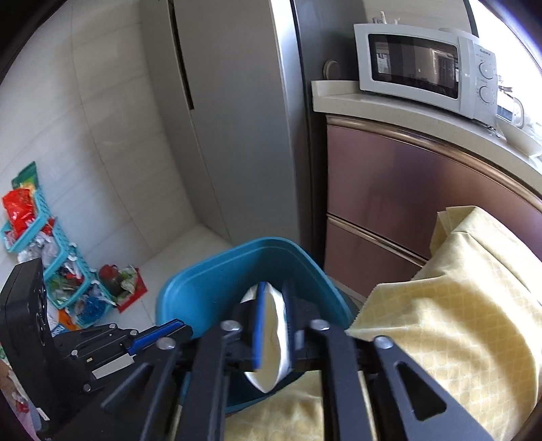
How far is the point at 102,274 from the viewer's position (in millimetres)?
939

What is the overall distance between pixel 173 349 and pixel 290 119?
52.3 cm

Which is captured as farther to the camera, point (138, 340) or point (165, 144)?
point (165, 144)

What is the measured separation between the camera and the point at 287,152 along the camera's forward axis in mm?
527

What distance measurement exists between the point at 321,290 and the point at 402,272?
0.48m

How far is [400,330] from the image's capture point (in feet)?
0.41

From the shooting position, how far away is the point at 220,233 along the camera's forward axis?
49.99 inches

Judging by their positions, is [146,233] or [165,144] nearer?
[165,144]

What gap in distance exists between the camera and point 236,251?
29.3cm

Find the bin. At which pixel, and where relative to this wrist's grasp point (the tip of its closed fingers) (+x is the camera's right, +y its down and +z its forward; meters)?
(203, 292), offset (-0.104, 0.049, 0.164)

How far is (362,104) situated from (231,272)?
454mm

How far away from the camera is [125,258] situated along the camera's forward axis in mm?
1115

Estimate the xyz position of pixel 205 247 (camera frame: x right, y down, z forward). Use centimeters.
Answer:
(-42.9, 7.6, 127.6)

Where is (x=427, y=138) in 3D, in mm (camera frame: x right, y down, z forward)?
(332, -207, 318)

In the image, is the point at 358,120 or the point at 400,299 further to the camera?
the point at 358,120

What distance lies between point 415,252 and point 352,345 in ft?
1.91

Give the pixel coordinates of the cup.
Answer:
(271, 326)

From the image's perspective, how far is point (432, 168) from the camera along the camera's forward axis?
345 millimetres

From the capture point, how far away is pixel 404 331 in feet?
0.41
